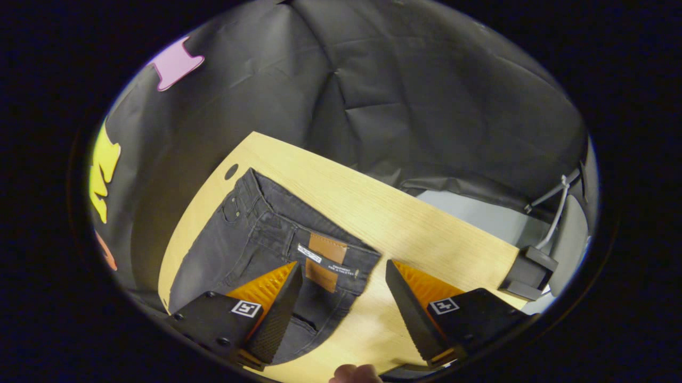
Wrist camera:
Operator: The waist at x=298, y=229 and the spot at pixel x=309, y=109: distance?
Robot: 53.6 cm
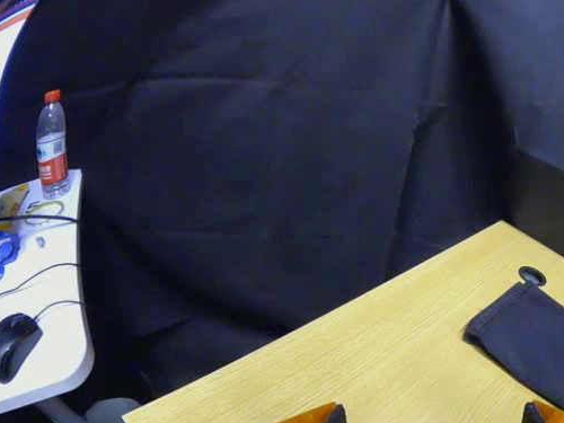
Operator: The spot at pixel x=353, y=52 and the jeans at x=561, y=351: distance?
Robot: 66.8 cm
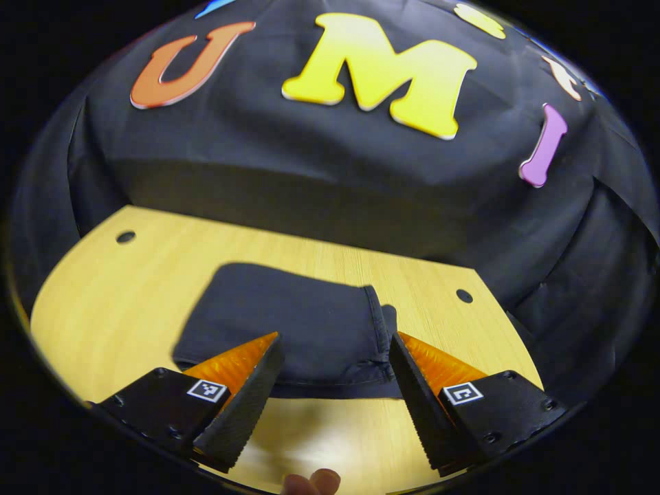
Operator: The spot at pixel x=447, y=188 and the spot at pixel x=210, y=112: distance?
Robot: 54.4 cm
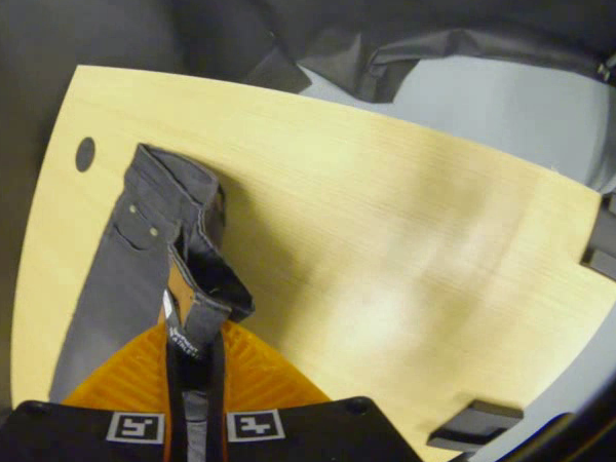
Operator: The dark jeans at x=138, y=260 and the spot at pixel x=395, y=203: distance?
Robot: 26.4 cm
